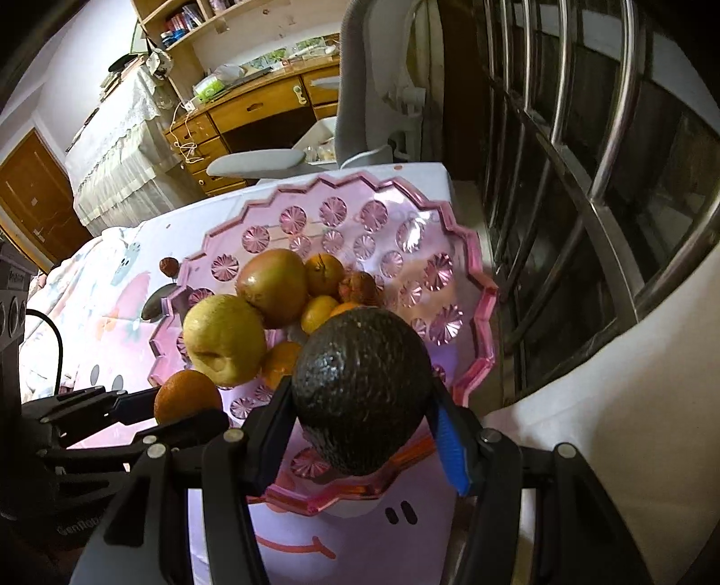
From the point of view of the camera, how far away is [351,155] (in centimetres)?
47.1

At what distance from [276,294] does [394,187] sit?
13.1 cm

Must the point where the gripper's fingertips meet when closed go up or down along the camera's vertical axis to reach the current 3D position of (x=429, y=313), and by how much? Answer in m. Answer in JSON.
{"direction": "up", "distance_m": 0.034}

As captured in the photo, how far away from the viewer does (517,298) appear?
478mm

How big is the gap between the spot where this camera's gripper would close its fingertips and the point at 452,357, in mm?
59

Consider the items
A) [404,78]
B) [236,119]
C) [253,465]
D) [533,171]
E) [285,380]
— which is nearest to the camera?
[253,465]

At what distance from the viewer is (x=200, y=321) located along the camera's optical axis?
16.3 cm

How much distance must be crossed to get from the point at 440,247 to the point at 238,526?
19.8 cm

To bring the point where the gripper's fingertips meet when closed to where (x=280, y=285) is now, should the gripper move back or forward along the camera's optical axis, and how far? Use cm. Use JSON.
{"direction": "forward", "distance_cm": 7.1}

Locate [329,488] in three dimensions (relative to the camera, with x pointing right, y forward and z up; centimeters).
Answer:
(-1.6, 11.9, -9.2)

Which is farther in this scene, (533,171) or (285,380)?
(533,171)

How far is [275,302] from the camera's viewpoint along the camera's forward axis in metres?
0.201

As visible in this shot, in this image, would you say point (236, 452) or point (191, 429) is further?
point (191, 429)

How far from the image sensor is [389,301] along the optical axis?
0.232 m

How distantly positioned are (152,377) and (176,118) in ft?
5.482

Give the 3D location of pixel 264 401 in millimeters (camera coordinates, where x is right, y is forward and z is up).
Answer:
(-77, 203, -73)

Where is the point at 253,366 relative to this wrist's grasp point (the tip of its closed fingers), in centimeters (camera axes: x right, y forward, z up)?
(-7.8, 5.4, -0.4)

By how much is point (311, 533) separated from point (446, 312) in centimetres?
19.6

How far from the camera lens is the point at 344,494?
0.371ft

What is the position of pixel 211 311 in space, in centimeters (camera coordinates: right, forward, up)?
(-10.1, 16.6, -0.1)

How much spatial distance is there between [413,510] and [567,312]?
10.71 inches

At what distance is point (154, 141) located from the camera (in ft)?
3.174

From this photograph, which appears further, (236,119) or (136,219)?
(136,219)

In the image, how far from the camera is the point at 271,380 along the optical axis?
189 mm

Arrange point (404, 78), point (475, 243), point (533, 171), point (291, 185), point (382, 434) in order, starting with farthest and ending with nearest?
point (404, 78), point (533, 171), point (291, 185), point (475, 243), point (382, 434)

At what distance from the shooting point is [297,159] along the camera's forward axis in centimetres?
41.0

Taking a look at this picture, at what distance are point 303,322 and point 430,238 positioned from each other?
0.119m
